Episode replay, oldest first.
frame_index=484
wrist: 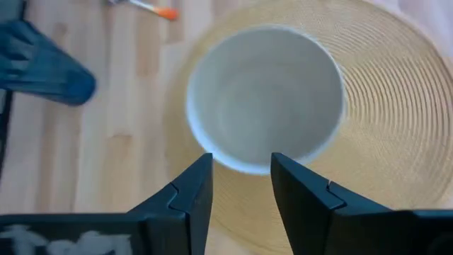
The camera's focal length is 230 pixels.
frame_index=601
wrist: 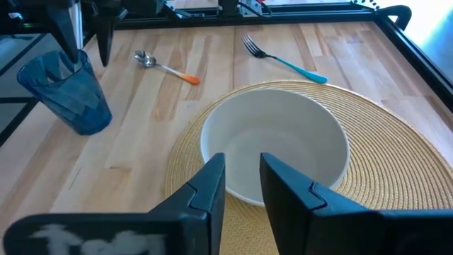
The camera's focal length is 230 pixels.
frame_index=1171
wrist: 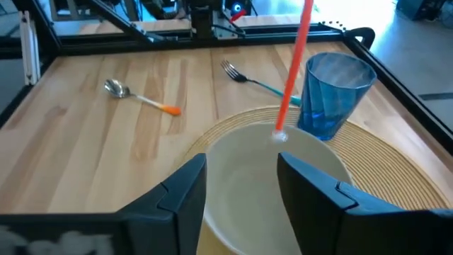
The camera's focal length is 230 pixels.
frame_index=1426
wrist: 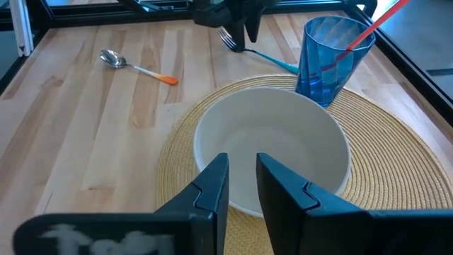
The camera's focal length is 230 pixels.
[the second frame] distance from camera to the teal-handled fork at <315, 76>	42.9 cm
